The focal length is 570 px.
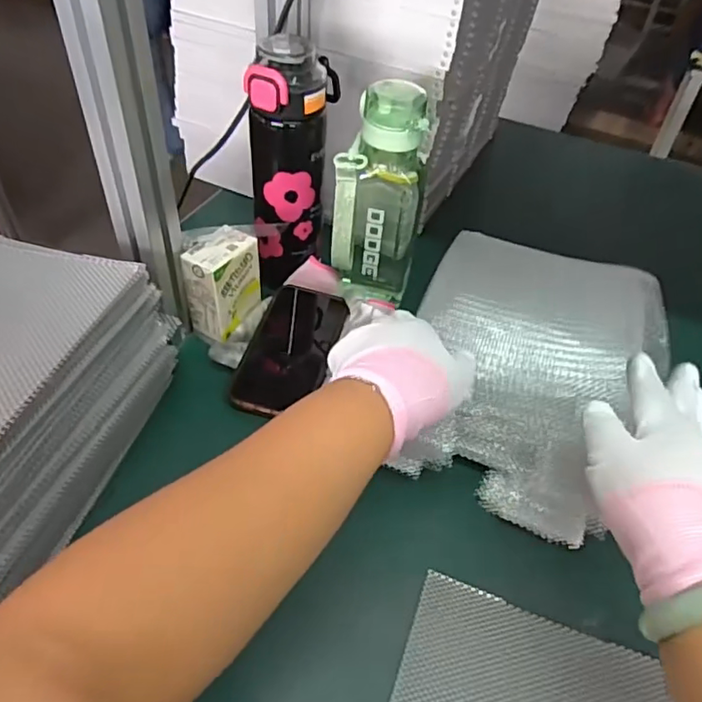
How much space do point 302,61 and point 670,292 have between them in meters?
0.767

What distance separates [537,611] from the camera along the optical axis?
440 mm

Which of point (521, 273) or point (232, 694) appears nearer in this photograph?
point (232, 694)

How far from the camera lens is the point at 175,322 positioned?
52.0 cm

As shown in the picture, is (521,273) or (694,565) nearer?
(694,565)

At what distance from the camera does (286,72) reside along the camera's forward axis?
502 mm

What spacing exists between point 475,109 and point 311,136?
1.107 ft

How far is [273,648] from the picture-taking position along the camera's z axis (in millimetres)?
385

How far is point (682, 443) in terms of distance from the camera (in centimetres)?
34.0

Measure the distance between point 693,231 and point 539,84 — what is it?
1.545 metres

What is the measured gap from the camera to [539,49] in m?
2.170

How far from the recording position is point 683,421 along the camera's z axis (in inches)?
13.95

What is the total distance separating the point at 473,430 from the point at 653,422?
0.542 ft

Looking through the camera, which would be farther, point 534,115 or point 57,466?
point 534,115

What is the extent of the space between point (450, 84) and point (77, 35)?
0.365m

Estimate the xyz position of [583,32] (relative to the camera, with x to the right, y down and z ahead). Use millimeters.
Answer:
(851, -1166, 2093)

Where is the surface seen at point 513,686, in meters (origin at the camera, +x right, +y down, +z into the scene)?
(0.113, 0.235, 0.399)

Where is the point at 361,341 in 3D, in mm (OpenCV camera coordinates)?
(7, -7, 407)

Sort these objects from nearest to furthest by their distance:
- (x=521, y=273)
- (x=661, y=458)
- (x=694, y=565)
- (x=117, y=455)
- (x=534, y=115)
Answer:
(x=694, y=565), (x=661, y=458), (x=117, y=455), (x=521, y=273), (x=534, y=115)

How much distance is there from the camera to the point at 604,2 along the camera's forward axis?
2.024 meters

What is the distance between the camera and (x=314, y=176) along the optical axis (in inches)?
22.56

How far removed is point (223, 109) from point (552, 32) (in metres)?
1.862

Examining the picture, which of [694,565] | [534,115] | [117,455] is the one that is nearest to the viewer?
[694,565]
